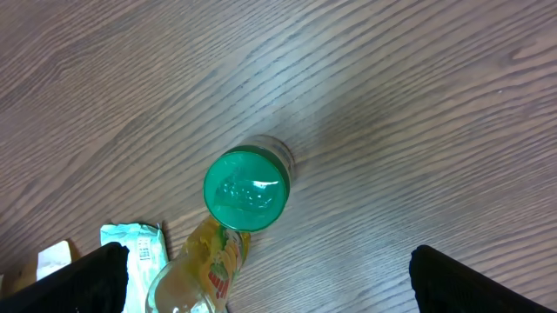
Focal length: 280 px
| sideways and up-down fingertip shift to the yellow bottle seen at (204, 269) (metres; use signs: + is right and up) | (-0.057, -0.106) |
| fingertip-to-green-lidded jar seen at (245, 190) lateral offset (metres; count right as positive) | -0.023 |
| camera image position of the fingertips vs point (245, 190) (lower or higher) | lower |
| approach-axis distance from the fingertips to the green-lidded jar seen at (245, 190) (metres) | 0.111 |
